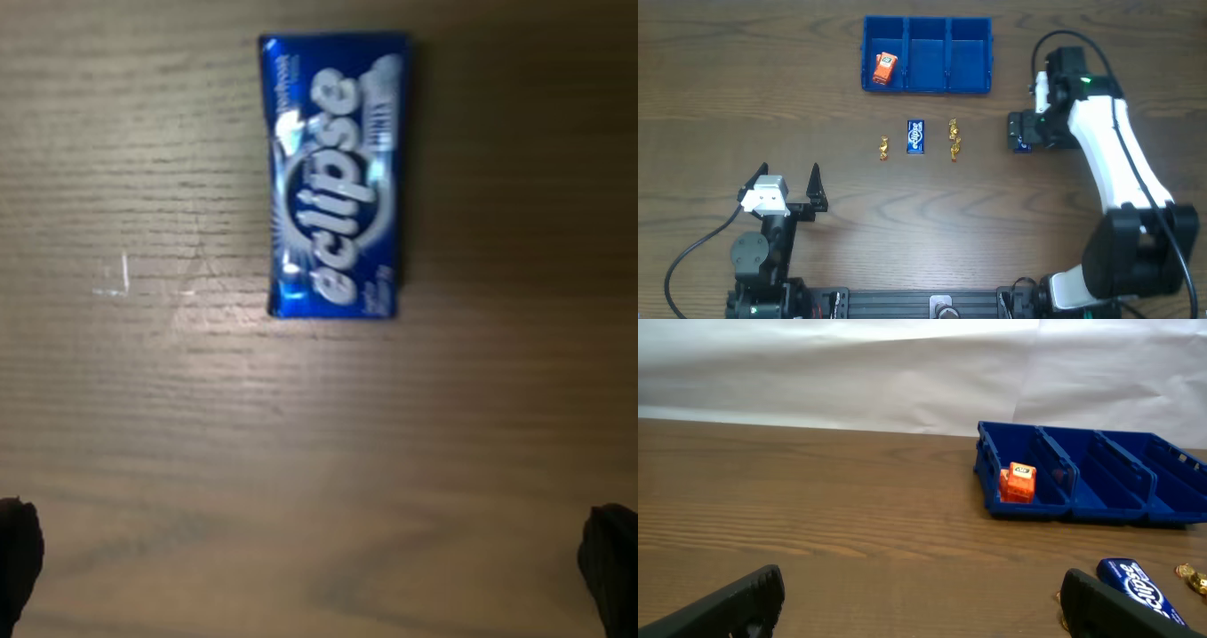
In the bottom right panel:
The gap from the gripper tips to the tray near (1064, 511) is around 0.342 m.
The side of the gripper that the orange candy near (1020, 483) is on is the right.
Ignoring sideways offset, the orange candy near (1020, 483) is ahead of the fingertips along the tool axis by 0.285 m.
